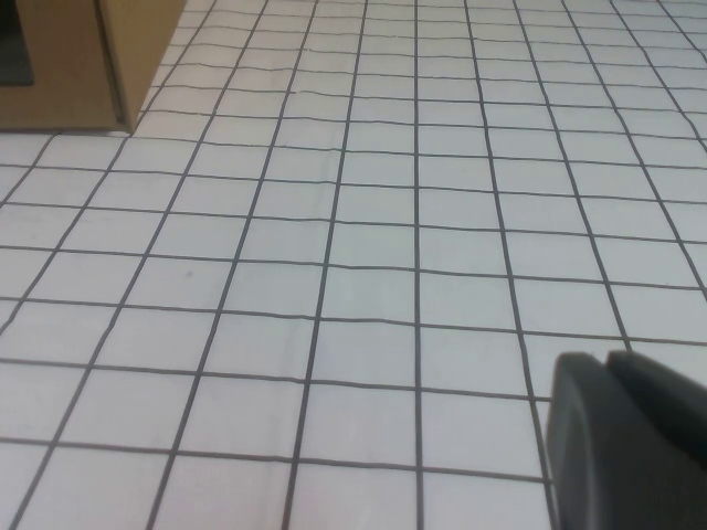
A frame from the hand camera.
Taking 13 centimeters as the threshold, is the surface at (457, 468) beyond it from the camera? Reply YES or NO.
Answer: YES
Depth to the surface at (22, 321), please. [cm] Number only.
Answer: 31.8
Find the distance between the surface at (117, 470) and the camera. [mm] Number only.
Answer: 258
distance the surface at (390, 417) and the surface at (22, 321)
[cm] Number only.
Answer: 18.0
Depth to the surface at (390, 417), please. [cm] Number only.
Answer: 27.8
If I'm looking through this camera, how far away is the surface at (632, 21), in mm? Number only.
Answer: 612
